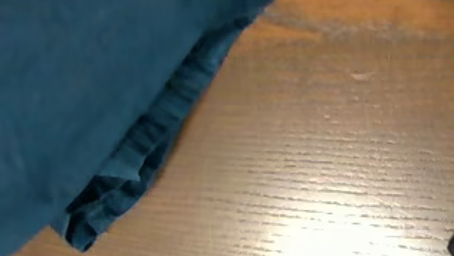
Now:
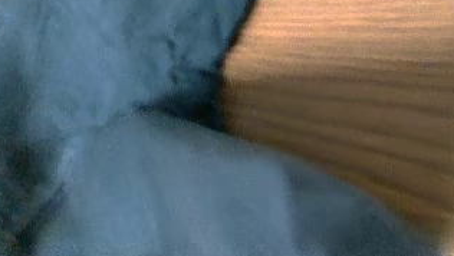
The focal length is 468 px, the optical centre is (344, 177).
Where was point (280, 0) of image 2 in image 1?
out of view
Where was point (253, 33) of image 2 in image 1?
out of view
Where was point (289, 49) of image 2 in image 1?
out of view
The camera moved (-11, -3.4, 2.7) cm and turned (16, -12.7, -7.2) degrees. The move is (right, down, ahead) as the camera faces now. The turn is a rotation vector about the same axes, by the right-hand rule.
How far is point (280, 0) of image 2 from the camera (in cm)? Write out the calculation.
In image 1: out of view, so can't triangulate
Depth by eye ~ 32.0 cm
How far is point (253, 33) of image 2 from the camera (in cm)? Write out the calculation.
In image 1: out of view, so can't triangulate
Depth by eye ~ 32.9 cm
